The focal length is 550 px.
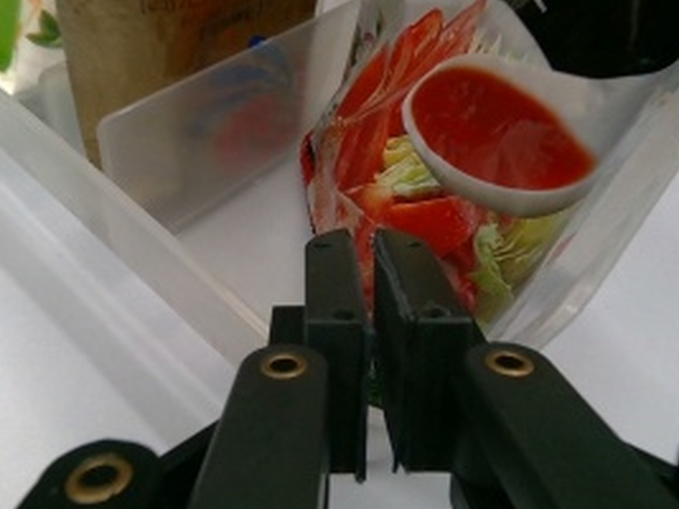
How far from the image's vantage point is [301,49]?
0.190 metres

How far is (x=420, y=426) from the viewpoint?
0.259ft

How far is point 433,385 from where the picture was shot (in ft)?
0.255

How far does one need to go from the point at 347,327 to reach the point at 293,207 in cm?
14.6

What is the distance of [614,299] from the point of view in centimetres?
22.0

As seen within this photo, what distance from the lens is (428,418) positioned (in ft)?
0.259

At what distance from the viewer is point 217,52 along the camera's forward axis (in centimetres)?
16.1

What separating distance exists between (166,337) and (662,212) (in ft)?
0.726

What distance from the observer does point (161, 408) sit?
0.163m

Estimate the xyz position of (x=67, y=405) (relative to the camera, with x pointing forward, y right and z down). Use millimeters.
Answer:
(159, -80, 44)

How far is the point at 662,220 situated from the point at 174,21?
222mm

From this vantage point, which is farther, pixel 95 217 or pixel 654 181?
pixel 95 217

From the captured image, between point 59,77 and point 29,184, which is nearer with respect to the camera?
point 59,77

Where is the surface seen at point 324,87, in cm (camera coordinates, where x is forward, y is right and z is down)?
(22.1, -0.6, -6.7)

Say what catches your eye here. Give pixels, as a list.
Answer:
- red-and-black sauce pouch [486,148]
- clear plastic bin [158,248]

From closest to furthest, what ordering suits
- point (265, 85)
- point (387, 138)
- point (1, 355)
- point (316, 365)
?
1. point (316, 365)
2. point (387, 138)
3. point (1, 355)
4. point (265, 85)

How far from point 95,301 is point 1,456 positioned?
0.173ft

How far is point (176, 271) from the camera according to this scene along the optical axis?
0.471 feet
